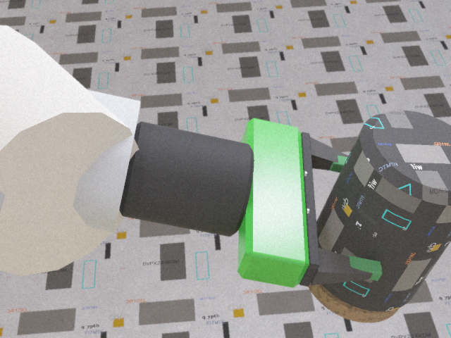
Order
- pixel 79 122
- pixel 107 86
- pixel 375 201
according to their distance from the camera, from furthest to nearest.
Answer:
pixel 107 86 > pixel 375 201 > pixel 79 122

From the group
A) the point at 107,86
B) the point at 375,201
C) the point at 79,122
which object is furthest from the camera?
the point at 107,86

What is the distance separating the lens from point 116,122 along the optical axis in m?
0.43

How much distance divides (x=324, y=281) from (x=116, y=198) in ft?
0.43

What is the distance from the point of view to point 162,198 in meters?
0.45

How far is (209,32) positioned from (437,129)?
6.913ft

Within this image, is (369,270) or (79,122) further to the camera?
(369,270)

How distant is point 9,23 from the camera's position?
2611 millimetres

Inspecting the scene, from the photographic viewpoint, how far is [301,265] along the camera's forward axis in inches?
17.33

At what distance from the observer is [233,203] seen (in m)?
0.46

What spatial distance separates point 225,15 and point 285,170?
7.170ft

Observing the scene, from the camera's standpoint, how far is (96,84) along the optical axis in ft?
7.63

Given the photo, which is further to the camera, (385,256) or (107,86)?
(107,86)

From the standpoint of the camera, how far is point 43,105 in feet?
1.33

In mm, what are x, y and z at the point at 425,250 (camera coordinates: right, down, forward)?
(122, 49, 463)

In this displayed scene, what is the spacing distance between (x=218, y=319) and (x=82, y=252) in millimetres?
1212

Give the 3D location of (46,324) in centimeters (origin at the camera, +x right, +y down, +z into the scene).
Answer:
(-38.7, 33.6, 164.9)

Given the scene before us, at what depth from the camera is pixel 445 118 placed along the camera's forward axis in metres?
2.15

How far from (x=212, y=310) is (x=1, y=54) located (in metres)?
1.28

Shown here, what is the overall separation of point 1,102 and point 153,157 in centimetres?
9.3

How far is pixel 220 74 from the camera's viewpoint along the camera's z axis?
2346 mm

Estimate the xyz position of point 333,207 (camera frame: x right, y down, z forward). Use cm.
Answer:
(6.9, 2.4, 48.6)
